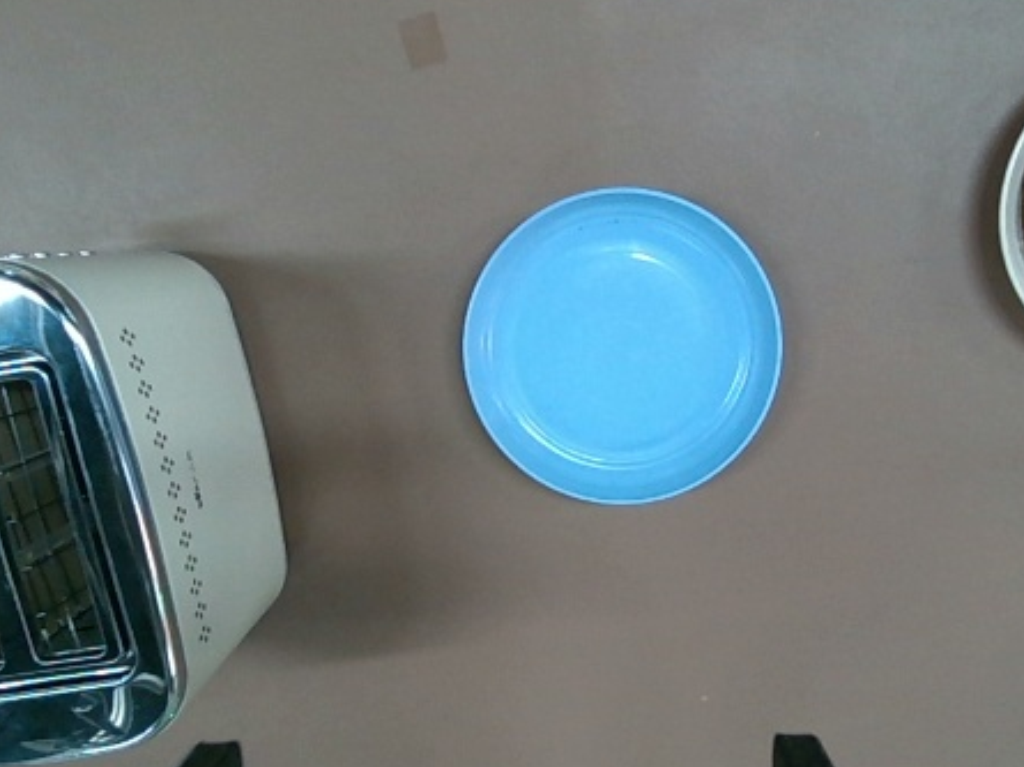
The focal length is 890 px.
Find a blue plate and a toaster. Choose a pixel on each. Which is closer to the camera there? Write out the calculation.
Blue plate: at (622, 339), depth ≈ 57.3 cm
Toaster: at (81, 383), depth ≈ 40.7 cm
Compare the depths: 40.7 < 57.3
Answer: toaster
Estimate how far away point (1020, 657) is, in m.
0.623
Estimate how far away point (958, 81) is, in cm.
54.6
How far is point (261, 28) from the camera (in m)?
0.544
